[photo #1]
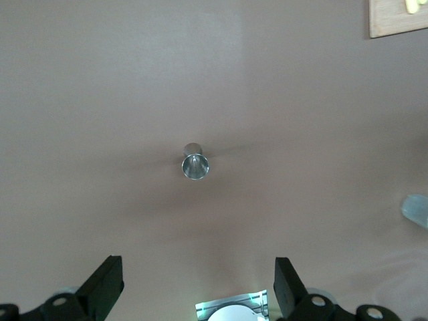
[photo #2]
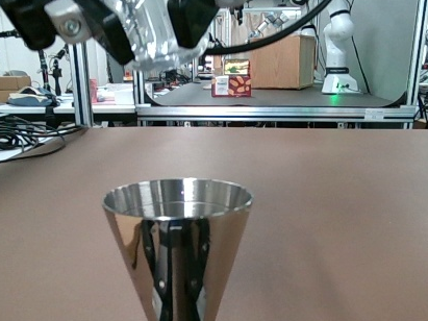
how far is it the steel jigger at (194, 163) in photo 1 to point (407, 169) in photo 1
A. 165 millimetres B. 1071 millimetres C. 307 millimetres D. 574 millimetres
D. 574 millimetres
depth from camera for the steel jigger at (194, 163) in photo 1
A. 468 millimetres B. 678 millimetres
A. 468 millimetres
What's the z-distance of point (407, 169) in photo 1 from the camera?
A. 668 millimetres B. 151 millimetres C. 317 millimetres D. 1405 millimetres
A. 668 millimetres
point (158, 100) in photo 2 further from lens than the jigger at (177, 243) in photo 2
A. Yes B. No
A. Yes
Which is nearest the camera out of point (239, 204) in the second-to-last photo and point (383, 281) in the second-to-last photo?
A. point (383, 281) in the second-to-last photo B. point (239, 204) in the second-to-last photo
B. point (239, 204) in the second-to-last photo
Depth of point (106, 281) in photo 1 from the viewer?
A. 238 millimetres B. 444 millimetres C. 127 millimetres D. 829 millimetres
C. 127 millimetres
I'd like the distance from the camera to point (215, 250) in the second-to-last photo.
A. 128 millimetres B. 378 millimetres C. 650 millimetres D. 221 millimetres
C. 650 millimetres
